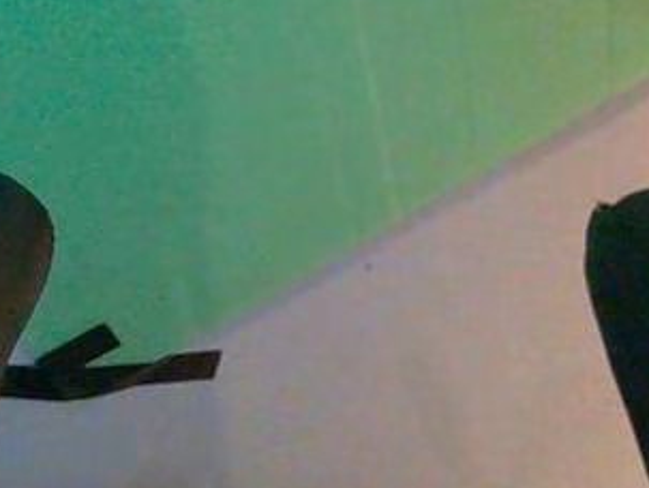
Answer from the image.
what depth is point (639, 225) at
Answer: 95 millimeters
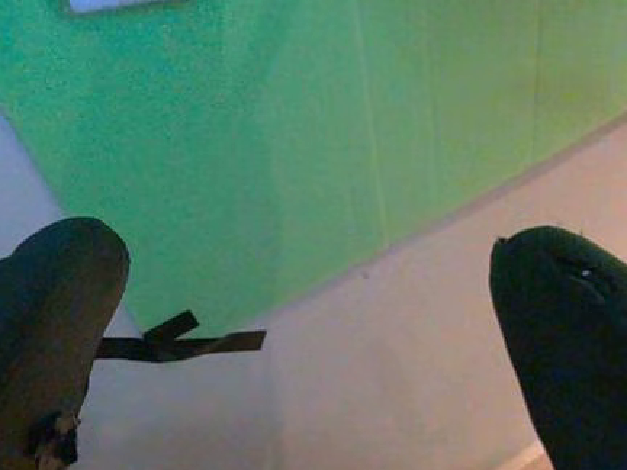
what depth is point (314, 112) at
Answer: 300 millimeters
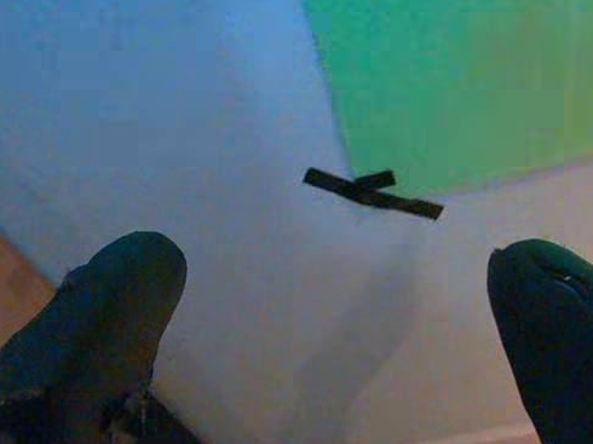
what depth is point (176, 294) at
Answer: 99 millimeters
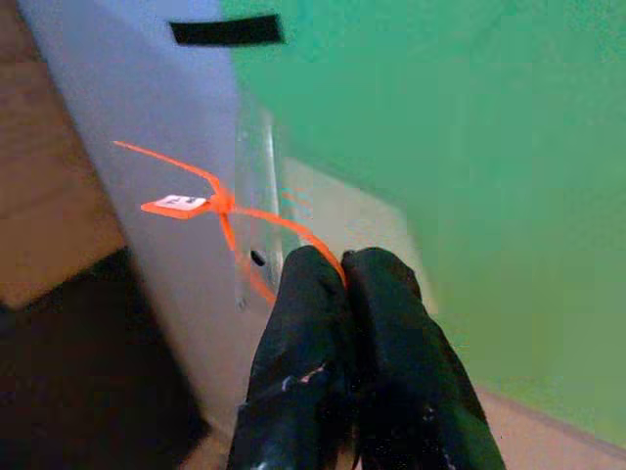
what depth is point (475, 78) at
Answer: 204 millimeters
